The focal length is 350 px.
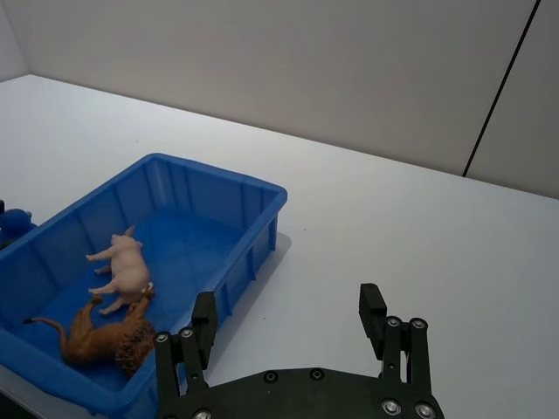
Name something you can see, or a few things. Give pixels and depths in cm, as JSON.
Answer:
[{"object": "pink pig", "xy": [120, 268], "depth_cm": 31.8}, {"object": "box", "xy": [229, 187], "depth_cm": 37.7}, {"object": "brown lion", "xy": [99, 339], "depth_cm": 26.7}]

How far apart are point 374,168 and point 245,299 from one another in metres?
0.303

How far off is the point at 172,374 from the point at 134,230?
0.299 metres

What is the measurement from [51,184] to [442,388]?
0.522 m

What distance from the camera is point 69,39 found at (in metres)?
0.704

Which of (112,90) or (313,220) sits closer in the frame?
(313,220)

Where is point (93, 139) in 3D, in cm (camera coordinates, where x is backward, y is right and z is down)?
(-57.4, -30.9, -11.9)

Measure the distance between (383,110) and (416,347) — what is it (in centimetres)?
44.2

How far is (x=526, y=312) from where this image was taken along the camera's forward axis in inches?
12.89

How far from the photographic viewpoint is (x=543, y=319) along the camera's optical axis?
0.322 m

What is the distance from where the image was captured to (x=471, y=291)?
34.7cm

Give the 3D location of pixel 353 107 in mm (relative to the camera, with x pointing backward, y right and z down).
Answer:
(-535, 117, -159)

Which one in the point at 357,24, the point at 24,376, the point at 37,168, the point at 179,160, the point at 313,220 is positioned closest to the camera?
the point at 24,376

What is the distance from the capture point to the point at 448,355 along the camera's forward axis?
0.959ft

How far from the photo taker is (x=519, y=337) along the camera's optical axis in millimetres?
307

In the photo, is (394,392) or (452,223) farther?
(452,223)

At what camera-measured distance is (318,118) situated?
571 mm

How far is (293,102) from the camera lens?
574 millimetres
